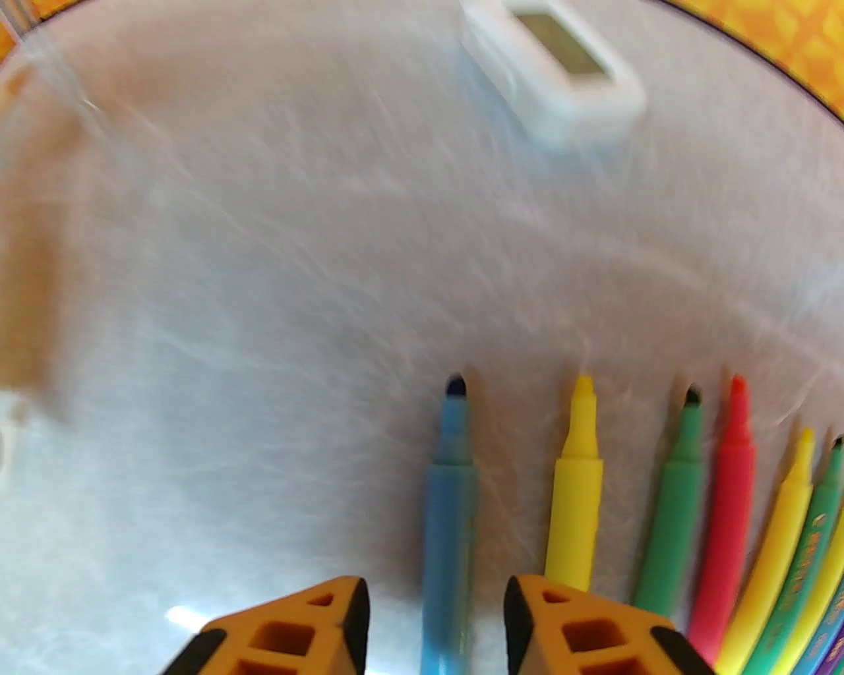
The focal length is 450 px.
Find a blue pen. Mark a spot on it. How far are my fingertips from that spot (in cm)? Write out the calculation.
Where the fingertips would meet: pixel (435, 582), depth ≈ 9.0 cm
Blue pen: pixel (451, 514), depth ≈ 11.8 cm
Ahead = object depth - fingertip depth = 11.8 - 9.0 = 2.8 cm
Right of the fingertips ≈ 0.5 cm
Down from the fingertips ≈ -0.7 cm
Straight-line distance = sqrt(ahead^2 + right^2 + down^2) = sqrt(2.8^2 + 0.5^2 + (-0.7)^2) = 2.9 cm
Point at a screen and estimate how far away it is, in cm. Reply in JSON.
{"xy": [566, 44], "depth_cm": 13.8}
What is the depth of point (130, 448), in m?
0.129
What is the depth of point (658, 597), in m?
0.114
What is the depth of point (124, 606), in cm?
11.7
